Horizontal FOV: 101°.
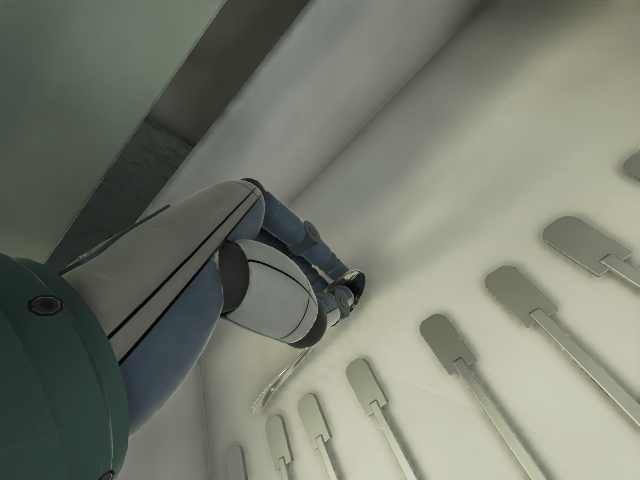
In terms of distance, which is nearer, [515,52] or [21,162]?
[21,162]

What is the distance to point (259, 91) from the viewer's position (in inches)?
7.70

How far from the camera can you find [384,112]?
24.0 cm

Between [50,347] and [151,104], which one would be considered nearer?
[50,347]

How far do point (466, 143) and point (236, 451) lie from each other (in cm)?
28.3

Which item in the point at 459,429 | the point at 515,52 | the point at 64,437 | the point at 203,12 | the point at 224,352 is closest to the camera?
the point at 64,437

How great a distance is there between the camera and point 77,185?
0.323ft

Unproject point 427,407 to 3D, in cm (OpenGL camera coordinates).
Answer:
(5.8, -9.1, -14.3)

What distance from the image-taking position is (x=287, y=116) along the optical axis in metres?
0.22

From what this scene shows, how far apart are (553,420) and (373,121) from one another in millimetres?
234

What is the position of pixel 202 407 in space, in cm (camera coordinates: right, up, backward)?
(-10.9, -15.5, -24.5)

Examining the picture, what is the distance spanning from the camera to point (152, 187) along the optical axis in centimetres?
46.0

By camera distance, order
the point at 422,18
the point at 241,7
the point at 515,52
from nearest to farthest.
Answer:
the point at 515,52
the point at 422,18
the point at 241,7

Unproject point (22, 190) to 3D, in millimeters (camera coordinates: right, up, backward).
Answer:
(-104, 17, -93)

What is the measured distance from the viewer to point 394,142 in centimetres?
22.1

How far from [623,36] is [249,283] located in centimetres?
24.1

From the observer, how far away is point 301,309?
97 millimetres

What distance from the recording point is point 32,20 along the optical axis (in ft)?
0.23

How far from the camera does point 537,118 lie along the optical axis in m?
0.16

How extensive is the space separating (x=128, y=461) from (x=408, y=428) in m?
0.19

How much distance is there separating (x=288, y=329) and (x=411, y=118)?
20.0cm

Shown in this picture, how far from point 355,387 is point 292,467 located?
7.2 centimetres
